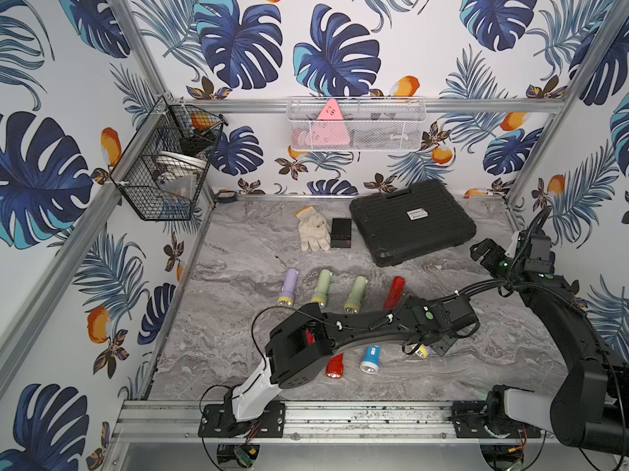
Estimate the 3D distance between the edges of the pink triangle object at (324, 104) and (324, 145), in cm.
11.7
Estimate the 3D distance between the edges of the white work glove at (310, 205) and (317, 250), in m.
0.19
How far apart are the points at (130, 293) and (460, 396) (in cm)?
89.0
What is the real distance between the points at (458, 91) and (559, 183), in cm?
44.0
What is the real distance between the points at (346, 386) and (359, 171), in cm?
73.7
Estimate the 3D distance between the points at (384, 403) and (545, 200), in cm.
83.7
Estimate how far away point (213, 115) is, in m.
0.95
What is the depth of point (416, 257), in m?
1.06
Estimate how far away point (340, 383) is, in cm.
82.1
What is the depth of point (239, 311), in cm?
94.7
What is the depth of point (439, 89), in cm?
93.9
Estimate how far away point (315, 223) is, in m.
1.14
